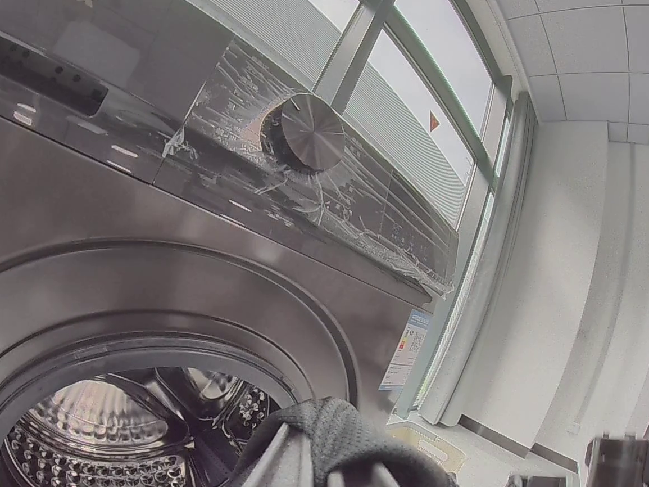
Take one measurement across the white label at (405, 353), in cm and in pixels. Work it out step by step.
True span ≈ 11.3 cm
Opposite edges: (390, 390), (424, 312)
Apparent span = √((424 - 390)² + (390 - 312)²) = 85 px
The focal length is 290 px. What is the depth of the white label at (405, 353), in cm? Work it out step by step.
Distance = focal length · true span / apparent span = 290 · 11.3 / 85 = 38.6 cm
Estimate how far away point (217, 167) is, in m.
0.18
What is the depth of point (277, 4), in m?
0.92
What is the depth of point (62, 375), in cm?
14.3
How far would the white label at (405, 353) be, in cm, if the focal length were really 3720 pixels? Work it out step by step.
Distance = focal length · true span / apparent span = 3720 · 11.3 / 85 = 494.5 cm
